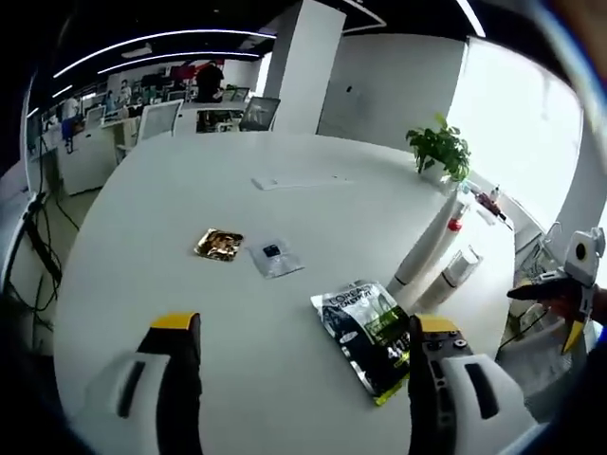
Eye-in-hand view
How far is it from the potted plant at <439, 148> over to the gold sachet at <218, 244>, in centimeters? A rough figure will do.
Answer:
Close to 96 centimetres.
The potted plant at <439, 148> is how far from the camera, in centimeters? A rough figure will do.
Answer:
It's roughly 73 centimetres from the lens.
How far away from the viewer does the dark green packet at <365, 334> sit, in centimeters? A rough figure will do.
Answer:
Estimated at 21 centimetres.
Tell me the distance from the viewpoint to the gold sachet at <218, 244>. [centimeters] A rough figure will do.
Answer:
The depth is 28 centimetres.
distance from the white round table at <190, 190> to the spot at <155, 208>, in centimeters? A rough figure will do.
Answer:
About 9 centimetres.
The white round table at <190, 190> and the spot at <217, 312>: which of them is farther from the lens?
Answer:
The white round table at <190, 190> is more distant.
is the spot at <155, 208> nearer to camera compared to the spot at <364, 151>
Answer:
Yep.
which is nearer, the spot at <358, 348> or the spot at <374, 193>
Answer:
Should be the spot at <358, 348>.
